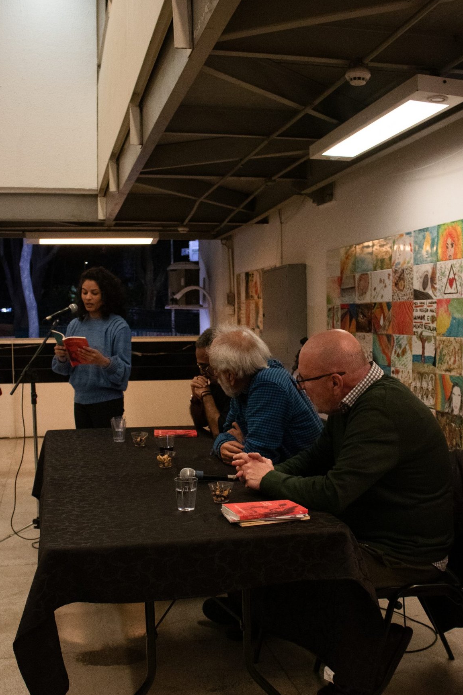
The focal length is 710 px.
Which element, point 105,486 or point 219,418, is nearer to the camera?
point 105,486

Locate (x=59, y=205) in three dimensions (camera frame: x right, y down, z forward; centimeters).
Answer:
(-163, -134, 683)

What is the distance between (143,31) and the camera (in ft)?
11.7

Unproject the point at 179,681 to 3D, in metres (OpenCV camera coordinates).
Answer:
(-0.21, 1.37, 2.81)

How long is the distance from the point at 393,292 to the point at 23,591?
294cm

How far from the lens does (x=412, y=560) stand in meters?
2.49

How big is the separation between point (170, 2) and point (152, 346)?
22.2 ft

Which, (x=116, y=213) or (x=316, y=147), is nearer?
(x=316, y=147)

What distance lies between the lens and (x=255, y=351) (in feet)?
10.4

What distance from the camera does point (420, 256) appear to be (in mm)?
4364

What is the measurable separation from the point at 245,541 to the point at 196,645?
1.30m

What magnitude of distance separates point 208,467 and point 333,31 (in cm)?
200

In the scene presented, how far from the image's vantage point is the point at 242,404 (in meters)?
3.40

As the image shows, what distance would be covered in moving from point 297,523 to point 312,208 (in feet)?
14.8

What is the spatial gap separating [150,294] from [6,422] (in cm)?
518

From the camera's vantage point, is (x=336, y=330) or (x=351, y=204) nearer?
(x=336, y=330)

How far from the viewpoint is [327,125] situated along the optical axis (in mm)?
4760

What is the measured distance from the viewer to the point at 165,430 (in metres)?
4.03

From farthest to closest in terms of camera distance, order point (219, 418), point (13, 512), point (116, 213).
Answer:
point (116, 213) > point (13, 512) > point (219, 418)

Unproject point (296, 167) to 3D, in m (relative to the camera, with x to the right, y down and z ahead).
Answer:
(0.55, -1.51, 6.05)

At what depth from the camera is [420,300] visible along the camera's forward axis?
4357 millimetres

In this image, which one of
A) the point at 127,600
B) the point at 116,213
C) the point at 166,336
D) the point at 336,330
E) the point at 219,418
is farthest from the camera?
the point at 166,336

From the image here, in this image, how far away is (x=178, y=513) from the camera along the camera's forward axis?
238 centimetres
